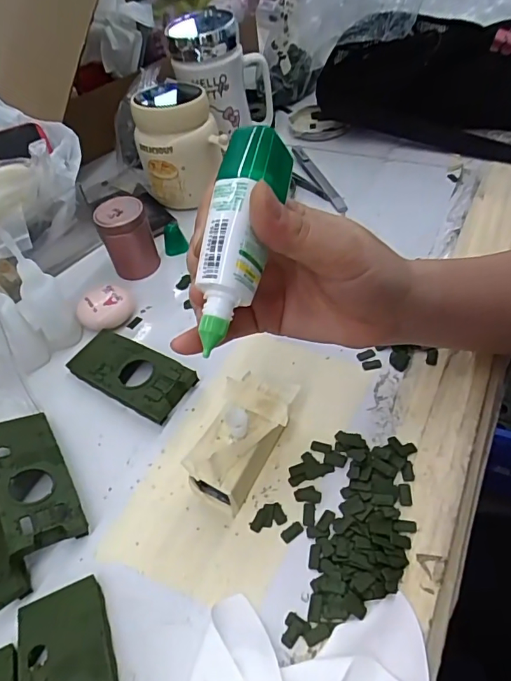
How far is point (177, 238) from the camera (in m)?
0.468
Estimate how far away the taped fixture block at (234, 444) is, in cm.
31.5
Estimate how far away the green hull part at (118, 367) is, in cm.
37.6
